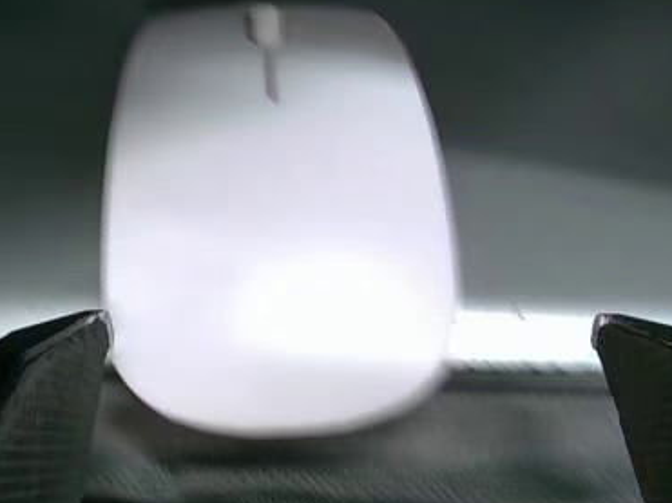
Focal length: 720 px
| the point at (339,176) camera distance | 11.4 cm |
| the mouse at (274,214) distance to camera | 10.8 cm |
| camera range to the point at (151,409) | 10.9 cm |
| estimated depth of the point at (131,181) | 10.9 cm |
